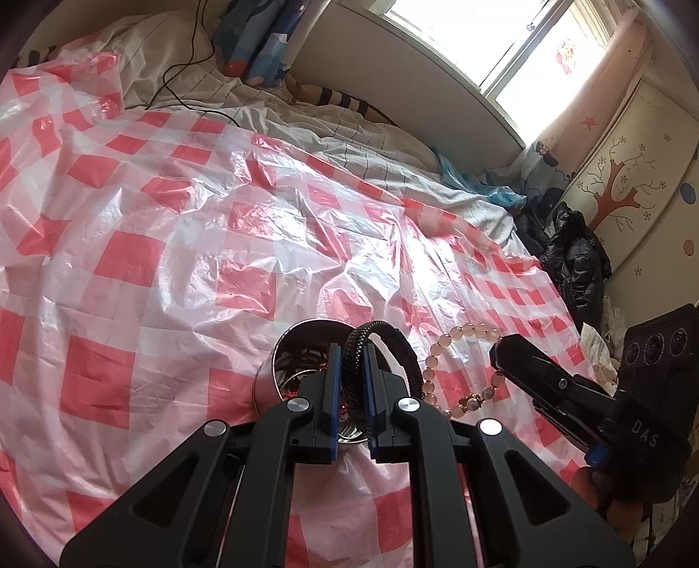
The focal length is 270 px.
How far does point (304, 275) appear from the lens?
28.6cm

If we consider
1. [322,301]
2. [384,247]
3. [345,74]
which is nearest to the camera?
[322,301]

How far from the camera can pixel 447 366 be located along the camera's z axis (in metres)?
0.297

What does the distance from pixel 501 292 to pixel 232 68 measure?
0.876 meters

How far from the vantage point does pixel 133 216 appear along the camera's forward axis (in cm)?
18.9

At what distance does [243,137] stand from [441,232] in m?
0.453

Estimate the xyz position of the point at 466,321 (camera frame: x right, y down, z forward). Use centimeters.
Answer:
(17.0, 5.2, 35.7)

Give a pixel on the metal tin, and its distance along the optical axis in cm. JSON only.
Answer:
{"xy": [271, 380], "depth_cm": 15.2}

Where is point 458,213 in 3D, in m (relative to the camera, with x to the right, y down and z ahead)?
(0.318, -0.206, 0.711)

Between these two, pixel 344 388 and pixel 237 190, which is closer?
pixel 344 388

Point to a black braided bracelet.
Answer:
(385,345)

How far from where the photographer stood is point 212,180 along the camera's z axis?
0.300 metres

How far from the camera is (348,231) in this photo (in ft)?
1.283

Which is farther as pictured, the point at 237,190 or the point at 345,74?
the point at 345,74

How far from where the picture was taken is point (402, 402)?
0.078 meters

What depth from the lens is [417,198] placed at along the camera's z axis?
0.621m

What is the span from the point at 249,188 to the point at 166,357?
259 millimetres

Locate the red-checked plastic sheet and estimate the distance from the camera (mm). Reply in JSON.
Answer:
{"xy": [144, 270], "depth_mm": 172}

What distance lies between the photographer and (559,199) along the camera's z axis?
991 millimetres

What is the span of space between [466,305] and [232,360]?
14.82 inches
